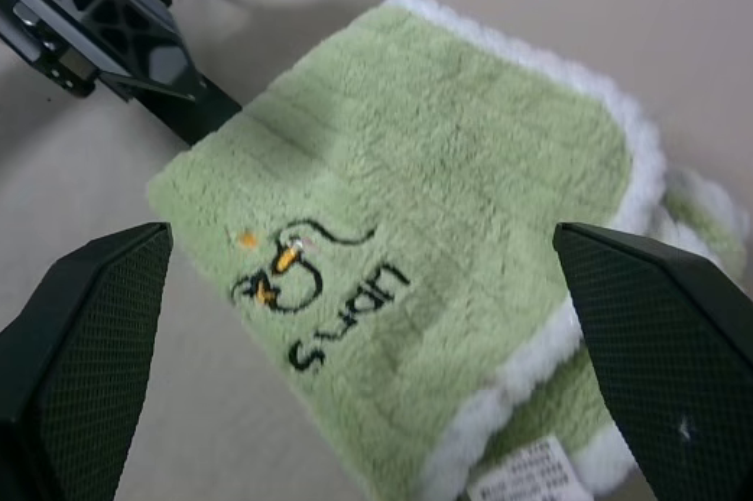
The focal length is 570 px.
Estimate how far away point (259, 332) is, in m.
0.17
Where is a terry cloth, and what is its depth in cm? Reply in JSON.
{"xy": [376, 207], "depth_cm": 18.4}
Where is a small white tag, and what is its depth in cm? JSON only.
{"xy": [534, 491], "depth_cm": 13.2}
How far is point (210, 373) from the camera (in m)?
0.19
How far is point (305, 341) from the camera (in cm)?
16.6
